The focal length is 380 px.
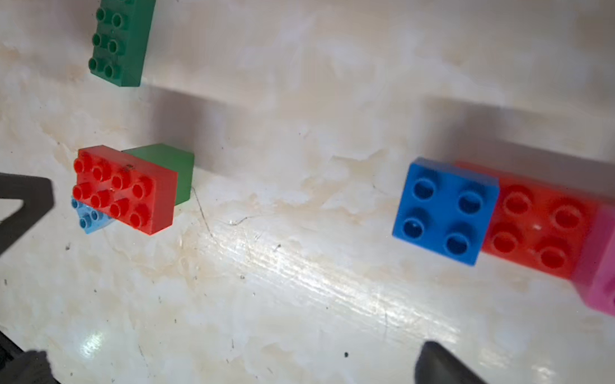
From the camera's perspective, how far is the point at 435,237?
171 mm

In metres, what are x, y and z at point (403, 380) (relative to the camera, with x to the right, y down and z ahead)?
(0.050, 0.096, 0.232)

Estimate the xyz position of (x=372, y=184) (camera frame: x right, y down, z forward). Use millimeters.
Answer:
(33, -5, 214)

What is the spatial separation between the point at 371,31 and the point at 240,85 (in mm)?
81

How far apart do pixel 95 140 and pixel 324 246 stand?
0.647 feet

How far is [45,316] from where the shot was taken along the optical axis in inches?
13.54

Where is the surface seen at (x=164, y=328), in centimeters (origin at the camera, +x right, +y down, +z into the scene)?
(-11.4, 10.0, 28.9)

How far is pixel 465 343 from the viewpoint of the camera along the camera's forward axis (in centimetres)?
21.7

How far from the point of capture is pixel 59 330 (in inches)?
13.35

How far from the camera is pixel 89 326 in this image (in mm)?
321

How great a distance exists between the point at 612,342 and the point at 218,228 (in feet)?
0.657

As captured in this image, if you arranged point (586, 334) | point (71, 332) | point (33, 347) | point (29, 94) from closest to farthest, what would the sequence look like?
point (586, 334) → point (29, 94) → point (71, 332) → point (33, 347)

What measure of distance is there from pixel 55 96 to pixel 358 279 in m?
0.276

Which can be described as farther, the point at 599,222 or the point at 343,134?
the point at 343,134

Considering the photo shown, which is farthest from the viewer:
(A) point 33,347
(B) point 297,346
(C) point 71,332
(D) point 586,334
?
(A) point 33,347

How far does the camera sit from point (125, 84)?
0.785 feet

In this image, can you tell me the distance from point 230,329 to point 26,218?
0.153 metres

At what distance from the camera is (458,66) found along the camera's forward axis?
190 millimetres

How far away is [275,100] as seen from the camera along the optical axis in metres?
0.222

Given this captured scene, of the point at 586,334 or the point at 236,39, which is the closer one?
the point at 586,334

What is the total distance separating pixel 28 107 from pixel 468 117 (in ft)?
1.129

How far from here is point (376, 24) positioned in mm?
196

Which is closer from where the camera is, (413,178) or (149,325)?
(413,178)
